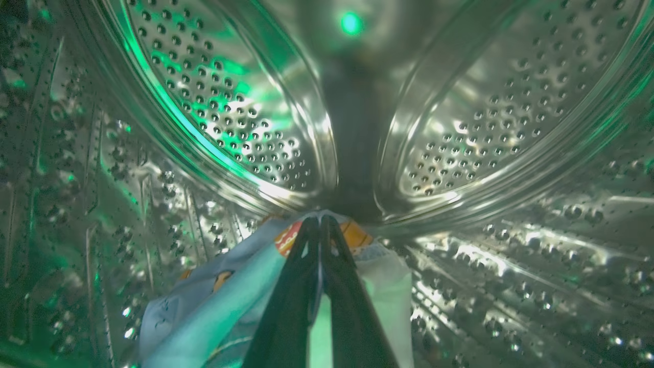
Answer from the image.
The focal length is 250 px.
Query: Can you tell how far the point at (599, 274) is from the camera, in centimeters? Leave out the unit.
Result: 15.4
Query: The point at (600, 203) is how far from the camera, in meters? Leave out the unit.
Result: 0.167
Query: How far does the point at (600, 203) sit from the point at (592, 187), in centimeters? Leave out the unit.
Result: 1.2
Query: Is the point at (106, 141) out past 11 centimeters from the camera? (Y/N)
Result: Y.
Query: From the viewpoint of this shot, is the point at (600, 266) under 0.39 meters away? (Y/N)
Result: Y.
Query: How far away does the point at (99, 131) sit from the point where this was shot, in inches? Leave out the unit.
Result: 8.1
